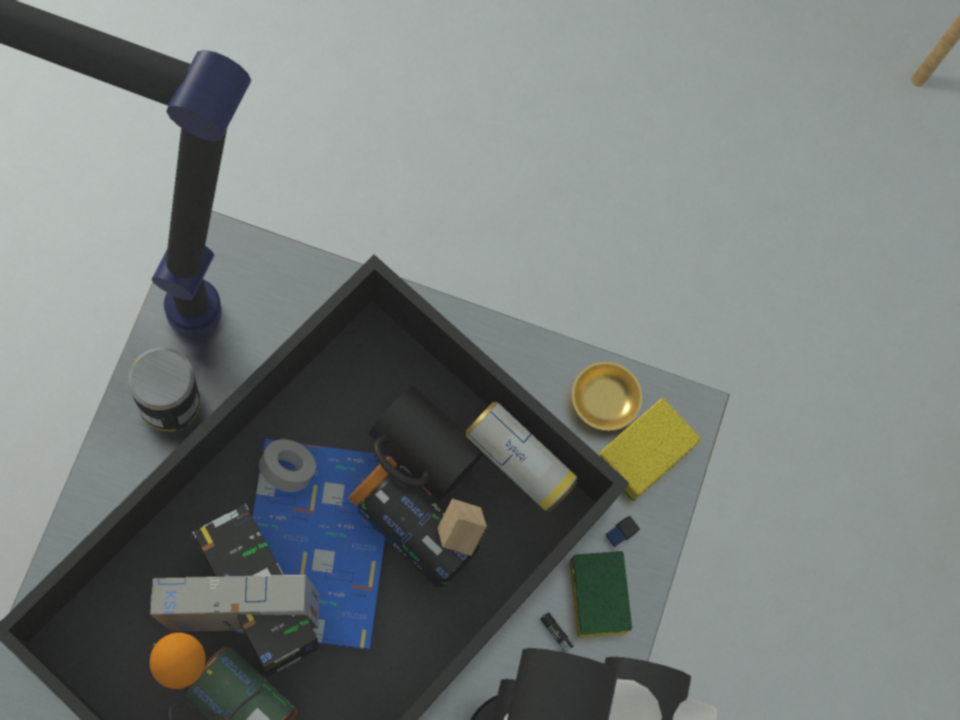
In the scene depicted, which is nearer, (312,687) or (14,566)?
(312,687)

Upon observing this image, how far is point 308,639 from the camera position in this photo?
1785mm

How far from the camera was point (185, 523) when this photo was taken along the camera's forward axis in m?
1.910

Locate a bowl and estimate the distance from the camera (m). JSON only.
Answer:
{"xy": [607, 395], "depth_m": 2.001}

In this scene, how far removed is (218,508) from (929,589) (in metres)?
1.440

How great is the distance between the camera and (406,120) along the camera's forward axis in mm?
2997

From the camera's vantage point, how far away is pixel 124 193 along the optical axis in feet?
9.538

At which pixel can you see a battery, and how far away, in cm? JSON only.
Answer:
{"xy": [557, 632], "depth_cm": 190.1}

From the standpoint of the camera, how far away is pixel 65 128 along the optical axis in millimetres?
2933

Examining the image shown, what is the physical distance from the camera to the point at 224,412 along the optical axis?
1.833 metres

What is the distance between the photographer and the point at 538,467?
72.72 inches

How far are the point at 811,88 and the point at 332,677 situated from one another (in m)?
1.705

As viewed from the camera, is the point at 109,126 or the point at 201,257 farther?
the point at 109,126

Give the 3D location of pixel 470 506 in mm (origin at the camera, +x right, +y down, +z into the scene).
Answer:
(-11, 166, 1843)

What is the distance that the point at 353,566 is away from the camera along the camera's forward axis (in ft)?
6.237

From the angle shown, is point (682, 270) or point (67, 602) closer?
point (67, 602)

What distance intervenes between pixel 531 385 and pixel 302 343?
0.300 m

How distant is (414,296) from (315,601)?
0.369 m

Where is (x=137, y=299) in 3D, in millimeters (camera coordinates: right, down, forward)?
(-602, -106, 2853)
